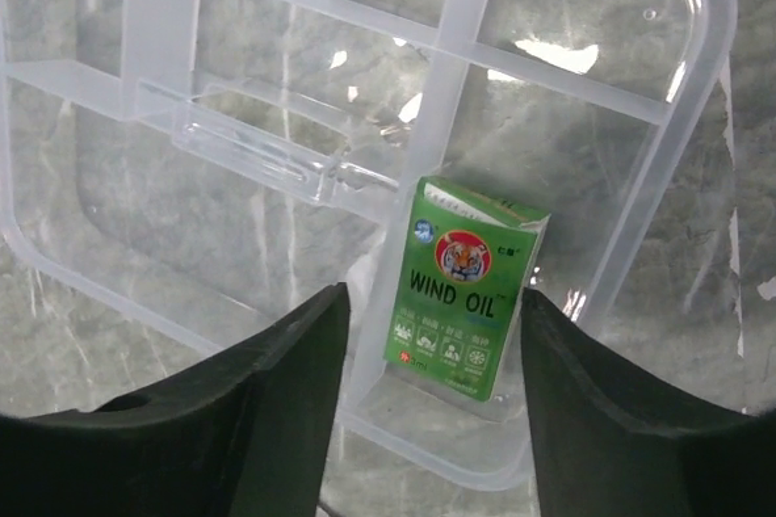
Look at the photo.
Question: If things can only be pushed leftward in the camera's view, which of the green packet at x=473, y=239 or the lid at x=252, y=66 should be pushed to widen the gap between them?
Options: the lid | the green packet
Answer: the lid

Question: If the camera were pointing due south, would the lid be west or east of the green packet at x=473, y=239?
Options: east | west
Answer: east

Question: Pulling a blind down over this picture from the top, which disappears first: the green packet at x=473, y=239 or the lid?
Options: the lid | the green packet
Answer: the lid

